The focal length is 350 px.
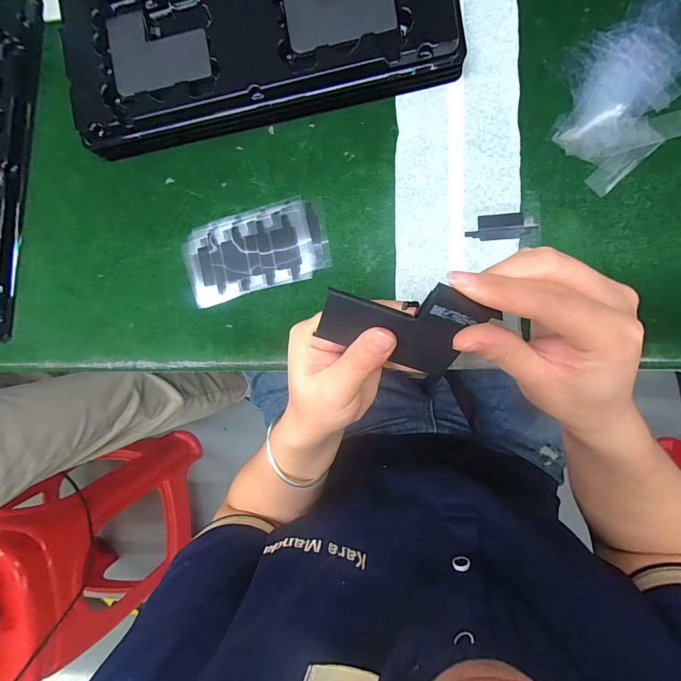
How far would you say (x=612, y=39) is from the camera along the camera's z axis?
230 mm

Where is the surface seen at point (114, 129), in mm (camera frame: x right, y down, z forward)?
(-174, -164, 273)

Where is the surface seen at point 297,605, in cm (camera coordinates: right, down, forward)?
(-2.5, 15.4, 21.1)

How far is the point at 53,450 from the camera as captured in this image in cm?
51.2

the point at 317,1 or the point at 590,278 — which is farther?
the point at 317,1

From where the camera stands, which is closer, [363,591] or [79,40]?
[363,591]

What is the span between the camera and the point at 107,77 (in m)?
0.265

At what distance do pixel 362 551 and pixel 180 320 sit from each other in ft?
0.746

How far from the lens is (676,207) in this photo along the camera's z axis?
23.1 cm

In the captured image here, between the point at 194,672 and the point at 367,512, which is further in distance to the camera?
the point at 367,512

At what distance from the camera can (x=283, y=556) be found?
23.9 cm

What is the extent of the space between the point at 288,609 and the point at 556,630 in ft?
0.498

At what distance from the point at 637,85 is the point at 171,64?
0.355 metres

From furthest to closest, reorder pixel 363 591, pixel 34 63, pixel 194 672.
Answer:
1. pixel 34 63
2. pixel 363 591
3. pixel 194 672

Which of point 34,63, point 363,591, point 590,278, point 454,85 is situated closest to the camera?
point 590,278

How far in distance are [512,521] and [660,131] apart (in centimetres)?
30.0

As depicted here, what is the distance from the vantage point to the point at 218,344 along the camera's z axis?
0.960 ft

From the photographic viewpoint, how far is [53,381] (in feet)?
1.772

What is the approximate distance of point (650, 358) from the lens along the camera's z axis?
23.9 cm

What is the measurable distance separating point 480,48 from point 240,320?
275 mm

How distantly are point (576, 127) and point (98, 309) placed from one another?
403 mm

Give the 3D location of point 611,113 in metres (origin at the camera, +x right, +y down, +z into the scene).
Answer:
(0.192, -0.161, 0.233)

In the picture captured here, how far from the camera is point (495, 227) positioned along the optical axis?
0.252 metres
